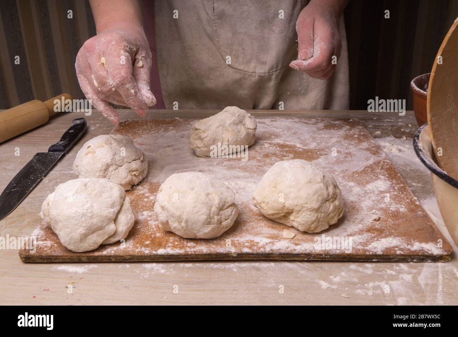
- quick q: the flour-dusted dough at column 88, row 213 under 31 cm from the cam? Return a boolean.
- false
- What's the distance from my viewpoint to the wooden cutting board at column 250, row 225?
- About 68.6 cm from the camera.
- depth of the surface at column 99, row 49
- Roughly 73.4 cm from the viewpoint.
- Given the surface at column 434, row 113 and the surface at column 228, row 54, return the one farther from the camera.
- Farther: the surface at column 228, row 54
- If I drew a straight line from the flour-dusted dough at column 88, row 213 to the wooden cutting board at column 250, row 225, how long would it be?
- About 18.1 cm apart.
